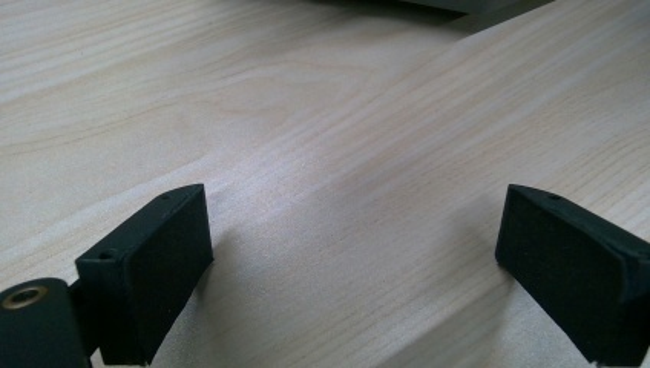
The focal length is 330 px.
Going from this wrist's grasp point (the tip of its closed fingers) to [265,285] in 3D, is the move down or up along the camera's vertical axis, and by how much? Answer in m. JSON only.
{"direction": "down", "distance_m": 0.028}

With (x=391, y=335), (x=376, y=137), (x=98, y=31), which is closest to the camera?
(x=391, y=335)

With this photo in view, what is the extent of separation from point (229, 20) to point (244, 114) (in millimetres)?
71

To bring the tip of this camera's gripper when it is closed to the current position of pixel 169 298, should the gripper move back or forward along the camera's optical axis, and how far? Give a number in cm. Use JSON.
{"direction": "back", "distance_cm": 3.6}

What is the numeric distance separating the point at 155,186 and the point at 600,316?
14.5 centimetres

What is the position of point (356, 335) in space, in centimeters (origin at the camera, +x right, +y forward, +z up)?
(1.0, 10.9, -5.0)

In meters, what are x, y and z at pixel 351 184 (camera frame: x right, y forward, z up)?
(0.011, 0.137, 0.000)

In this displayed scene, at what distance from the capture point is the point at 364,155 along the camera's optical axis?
144 mm

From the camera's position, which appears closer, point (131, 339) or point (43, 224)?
point (131, 339)

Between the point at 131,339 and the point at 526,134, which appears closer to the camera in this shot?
the point at 131,339

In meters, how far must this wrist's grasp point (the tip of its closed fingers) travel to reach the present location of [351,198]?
0.02

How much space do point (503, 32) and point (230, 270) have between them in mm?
187

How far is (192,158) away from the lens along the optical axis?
0.14 metres

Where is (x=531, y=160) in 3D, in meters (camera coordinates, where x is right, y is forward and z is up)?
(0.089, 0.143, 0.010)

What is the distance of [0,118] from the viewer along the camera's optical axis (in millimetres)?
153

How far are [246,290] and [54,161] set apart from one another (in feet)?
0.34

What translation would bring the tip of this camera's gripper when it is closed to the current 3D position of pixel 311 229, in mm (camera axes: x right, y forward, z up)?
(-15, 14, -10)

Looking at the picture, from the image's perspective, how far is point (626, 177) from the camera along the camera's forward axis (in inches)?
5.49

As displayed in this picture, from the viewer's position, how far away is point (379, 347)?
10.7 centimetres

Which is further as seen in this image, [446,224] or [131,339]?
[446,224]

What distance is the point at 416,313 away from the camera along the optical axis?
0.11m

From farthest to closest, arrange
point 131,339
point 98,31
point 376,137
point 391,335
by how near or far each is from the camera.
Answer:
point 98,31, point 376,137, point 391,335, point 131,339

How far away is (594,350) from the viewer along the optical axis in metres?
0.07

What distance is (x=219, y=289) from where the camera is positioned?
116 mm

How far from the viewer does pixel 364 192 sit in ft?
0.44

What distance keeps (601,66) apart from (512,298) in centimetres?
13.9

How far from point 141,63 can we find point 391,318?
0.17m
